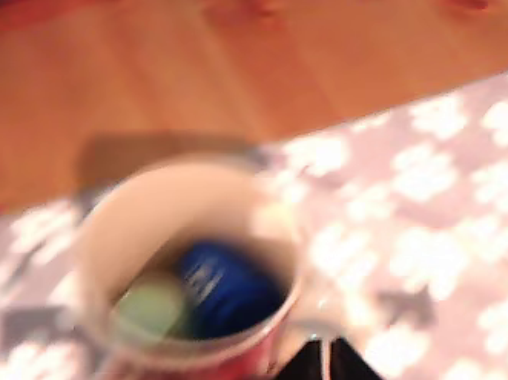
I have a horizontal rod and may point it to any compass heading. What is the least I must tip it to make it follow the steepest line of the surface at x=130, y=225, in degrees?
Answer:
around 83°
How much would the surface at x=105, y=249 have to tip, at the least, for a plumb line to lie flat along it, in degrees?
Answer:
around 8°
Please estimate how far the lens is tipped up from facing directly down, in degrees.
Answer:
around 36°
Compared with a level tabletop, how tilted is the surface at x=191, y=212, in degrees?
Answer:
around 84°
